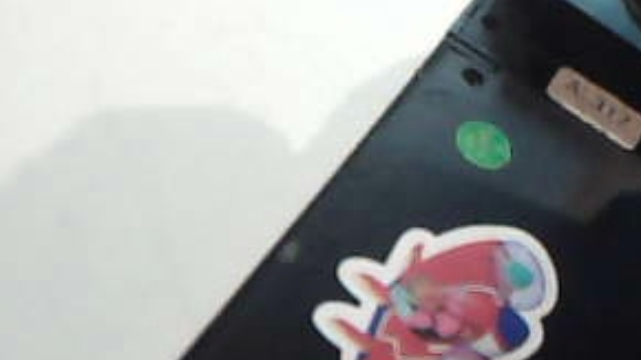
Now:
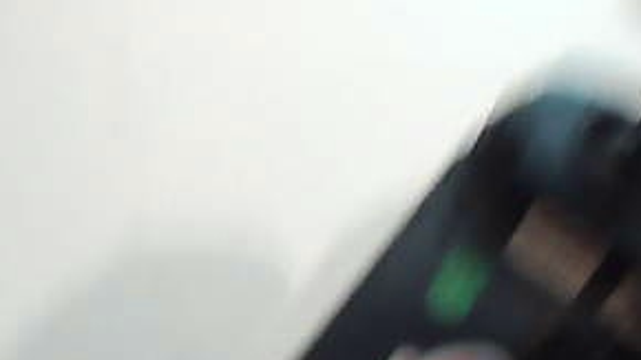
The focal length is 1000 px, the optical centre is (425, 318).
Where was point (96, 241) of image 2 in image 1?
[54, 97]
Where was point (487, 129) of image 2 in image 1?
out of view
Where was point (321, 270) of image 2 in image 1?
[326, 133]
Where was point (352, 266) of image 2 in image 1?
[362, 128]
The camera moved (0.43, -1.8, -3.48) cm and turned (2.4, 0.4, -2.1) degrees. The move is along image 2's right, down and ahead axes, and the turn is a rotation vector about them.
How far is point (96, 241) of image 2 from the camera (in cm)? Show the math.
Match in image 1: (54, 97)
Lens distortion: small
Corrected for the turn = (54, 97) rotated by (-2.4, -0.4, 2.1) degrees = (57, 127)
Shift in y = 127 - 241 = -114 px
Pixels from centre = 127 - 318 = -191 px
Depth = (focal length * move down - pixels from centre * move ahead) / shift = (1000 * (-1.8) - (-191) * (-3.48)) / (-114) = (-1800 - 664.68) / (-114) = -2464.68 / (-114) = 21.6 cm
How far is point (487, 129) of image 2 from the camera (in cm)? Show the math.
Match in image 1: out of view, so can't triangulate
Estimated depth ≈ 22.8 cm
